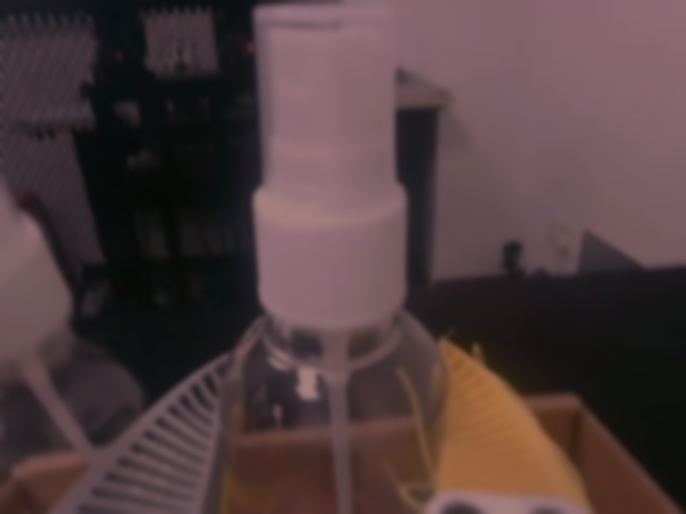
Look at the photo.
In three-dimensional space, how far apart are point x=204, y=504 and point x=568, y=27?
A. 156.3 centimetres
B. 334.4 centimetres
A. 156.3 centimetres
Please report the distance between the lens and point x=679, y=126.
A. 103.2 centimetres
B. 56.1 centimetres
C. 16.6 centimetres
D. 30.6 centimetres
A. 103.2 centimetres
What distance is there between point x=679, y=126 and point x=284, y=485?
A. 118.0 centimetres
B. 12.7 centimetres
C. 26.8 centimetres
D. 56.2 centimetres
A. 118.0 centimetres
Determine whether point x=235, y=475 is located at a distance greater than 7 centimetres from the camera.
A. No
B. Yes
B. Yes
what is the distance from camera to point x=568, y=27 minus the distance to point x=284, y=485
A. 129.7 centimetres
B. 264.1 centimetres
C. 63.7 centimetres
A. 129.7 centimetres
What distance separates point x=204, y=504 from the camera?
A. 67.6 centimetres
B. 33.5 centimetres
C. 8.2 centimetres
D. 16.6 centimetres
C. 8.2 centimetres
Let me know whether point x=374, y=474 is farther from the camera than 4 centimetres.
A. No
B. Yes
B. Yes
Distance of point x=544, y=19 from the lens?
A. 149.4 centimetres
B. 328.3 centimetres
A. 149.4 centimetres
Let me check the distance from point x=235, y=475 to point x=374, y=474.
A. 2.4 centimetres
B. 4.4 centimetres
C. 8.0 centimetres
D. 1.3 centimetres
A. 2.4 centimetres
